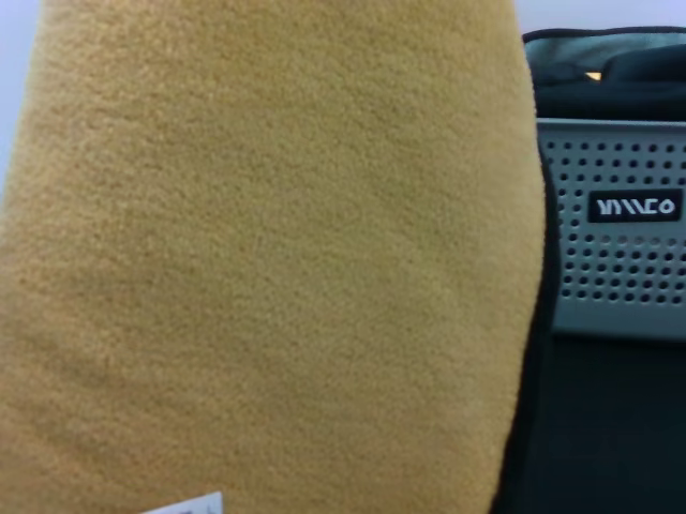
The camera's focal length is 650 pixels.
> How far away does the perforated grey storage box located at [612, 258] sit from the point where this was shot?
About 43.5 centimeters.
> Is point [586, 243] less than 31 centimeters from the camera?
No.
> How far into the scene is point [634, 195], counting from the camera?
About 41.7 centimeters.
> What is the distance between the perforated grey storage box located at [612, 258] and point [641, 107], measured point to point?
About 10.0 centimeters.
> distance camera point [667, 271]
About 43.8 centimeters.
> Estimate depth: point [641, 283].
About 43.9 centimeters.
